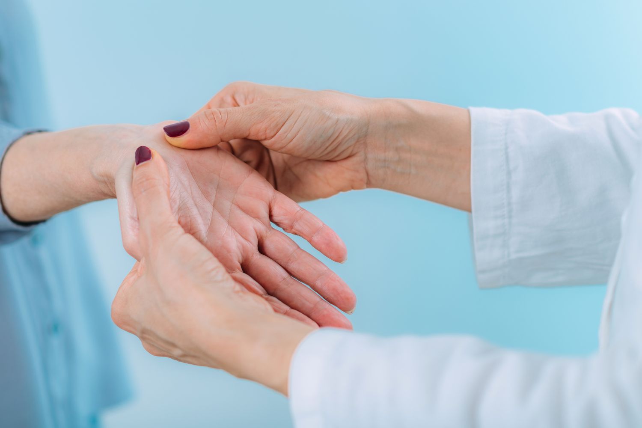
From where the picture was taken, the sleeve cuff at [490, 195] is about fifty-eight centimetres away.
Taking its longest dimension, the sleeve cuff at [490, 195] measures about fourteen centimetres.
